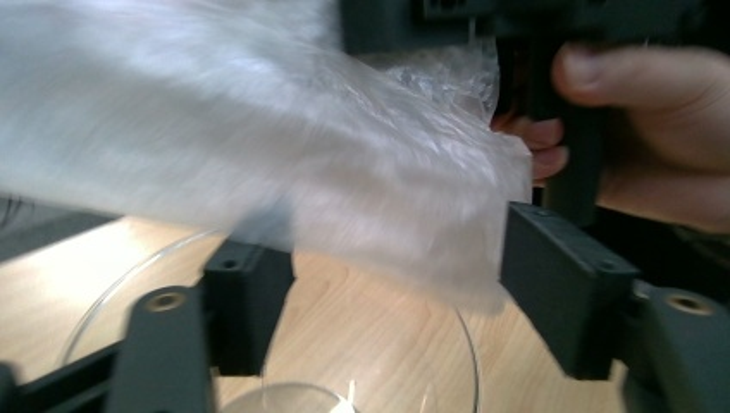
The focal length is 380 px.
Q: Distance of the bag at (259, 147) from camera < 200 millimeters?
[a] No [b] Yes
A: b
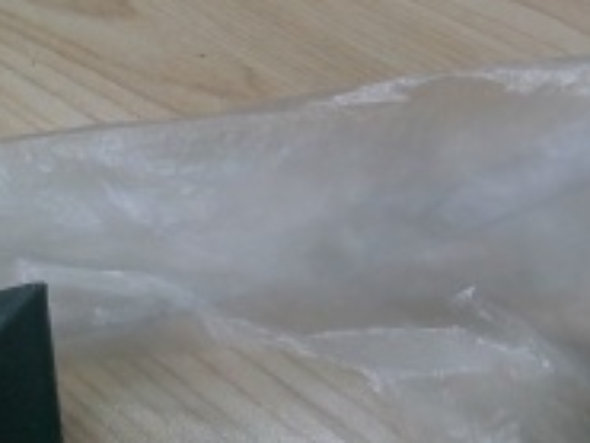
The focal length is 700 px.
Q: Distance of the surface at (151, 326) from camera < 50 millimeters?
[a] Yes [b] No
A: b
